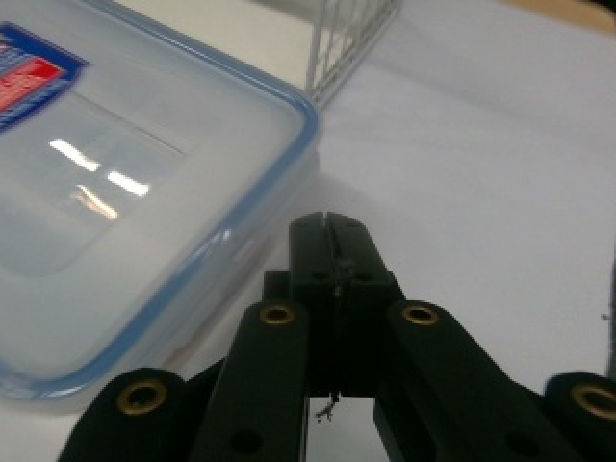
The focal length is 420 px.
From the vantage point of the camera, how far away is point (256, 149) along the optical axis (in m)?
0.204

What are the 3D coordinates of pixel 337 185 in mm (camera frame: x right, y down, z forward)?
(15, -23, 214)

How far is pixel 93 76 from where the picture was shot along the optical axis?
0.224 m

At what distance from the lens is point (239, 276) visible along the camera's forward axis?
180mm

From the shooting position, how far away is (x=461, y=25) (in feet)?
1.026

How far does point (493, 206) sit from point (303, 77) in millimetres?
125

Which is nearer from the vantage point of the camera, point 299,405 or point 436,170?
point 299,405

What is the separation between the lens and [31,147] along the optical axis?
0.639ft

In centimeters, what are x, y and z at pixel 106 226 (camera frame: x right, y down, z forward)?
(-8.6, -0.2, 17.3)

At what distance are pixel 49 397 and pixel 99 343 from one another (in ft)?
0.073

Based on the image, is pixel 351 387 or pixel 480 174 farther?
pixel 480 174

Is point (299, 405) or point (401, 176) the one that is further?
point (401, 176)

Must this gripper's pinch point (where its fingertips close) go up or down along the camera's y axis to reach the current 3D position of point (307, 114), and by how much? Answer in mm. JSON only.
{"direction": "up", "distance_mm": 65}

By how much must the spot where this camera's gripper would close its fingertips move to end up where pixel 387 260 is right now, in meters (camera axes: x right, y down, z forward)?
(0.034, 0.007, 0.079)

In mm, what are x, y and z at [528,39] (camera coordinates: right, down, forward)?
(161, -140, 315)

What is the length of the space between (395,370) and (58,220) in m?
0.164

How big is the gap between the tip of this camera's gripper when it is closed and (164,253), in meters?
0.085

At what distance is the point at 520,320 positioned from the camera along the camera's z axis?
18.5 centimetres

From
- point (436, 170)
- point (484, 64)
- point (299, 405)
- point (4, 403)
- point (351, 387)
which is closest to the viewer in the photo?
point (299, 405)

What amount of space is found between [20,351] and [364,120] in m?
0.200

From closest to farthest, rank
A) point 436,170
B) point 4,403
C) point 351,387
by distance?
1. point 351,387
2. point 4,403
3. point 436,170

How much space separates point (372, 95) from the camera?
0.841ft

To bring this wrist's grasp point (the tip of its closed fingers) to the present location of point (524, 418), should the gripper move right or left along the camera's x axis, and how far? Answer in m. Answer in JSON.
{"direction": "right", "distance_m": 0.023}

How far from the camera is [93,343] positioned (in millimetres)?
141

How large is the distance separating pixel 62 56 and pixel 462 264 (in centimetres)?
24.2

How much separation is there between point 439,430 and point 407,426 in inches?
0.55

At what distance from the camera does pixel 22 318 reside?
0.490 feet
